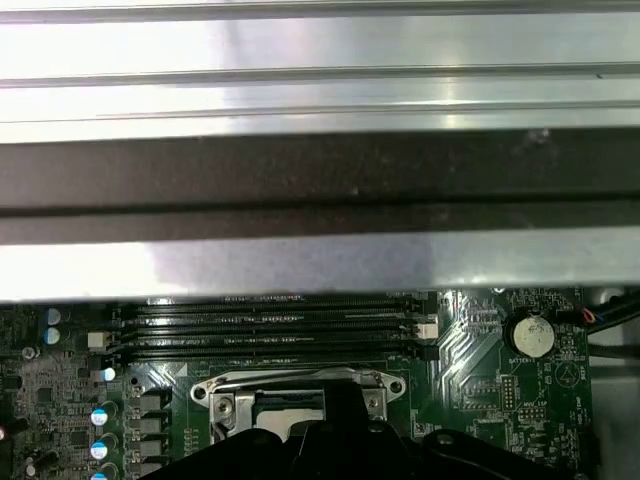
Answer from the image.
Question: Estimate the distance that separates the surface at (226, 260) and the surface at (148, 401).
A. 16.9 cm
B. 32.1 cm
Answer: A. 16.9 cm

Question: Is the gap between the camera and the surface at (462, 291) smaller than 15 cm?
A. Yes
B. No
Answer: B. No

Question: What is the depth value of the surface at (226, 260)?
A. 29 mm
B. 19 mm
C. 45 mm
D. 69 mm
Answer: C. 45 mm

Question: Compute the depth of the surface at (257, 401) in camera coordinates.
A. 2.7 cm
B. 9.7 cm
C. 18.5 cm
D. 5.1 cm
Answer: C. 18.5 cm

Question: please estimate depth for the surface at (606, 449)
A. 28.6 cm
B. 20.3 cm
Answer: B. 20.3 cm

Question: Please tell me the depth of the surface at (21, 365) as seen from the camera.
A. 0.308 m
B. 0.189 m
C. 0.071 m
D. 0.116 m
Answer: B. 0.189 m

